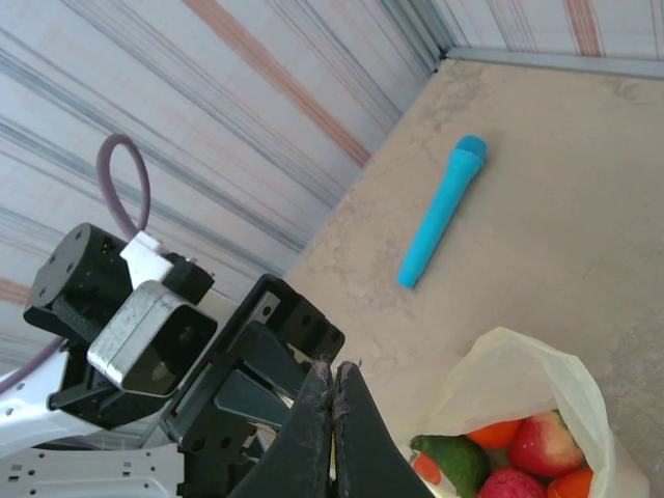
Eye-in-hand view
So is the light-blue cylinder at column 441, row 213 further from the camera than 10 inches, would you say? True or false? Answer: True
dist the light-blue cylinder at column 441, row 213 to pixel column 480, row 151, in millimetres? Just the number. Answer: 101
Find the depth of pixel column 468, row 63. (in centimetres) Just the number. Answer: 70.8
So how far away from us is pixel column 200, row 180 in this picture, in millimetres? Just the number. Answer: 698
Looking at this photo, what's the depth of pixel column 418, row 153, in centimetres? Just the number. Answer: 69.0
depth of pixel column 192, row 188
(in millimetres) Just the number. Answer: 697
